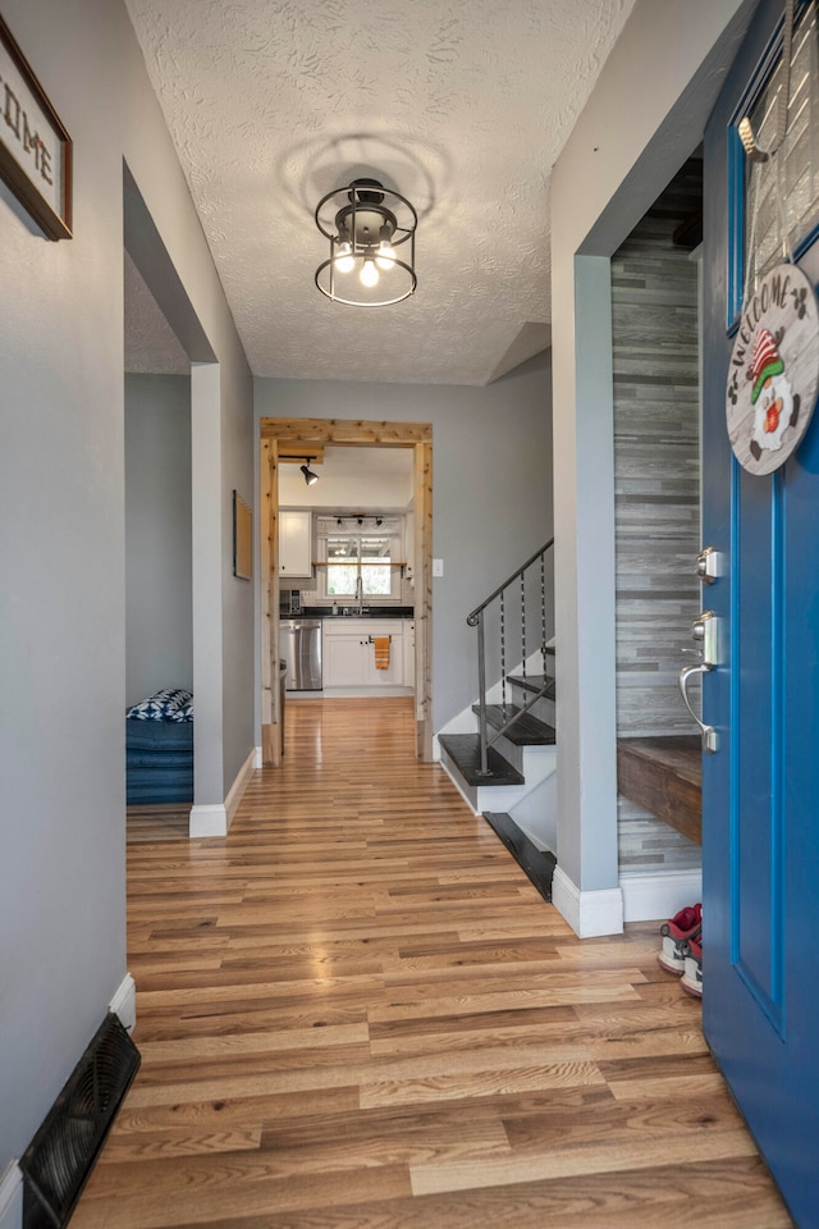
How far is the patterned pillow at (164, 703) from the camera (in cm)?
322.3
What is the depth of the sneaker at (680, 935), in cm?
165.4
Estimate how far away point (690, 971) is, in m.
1.556
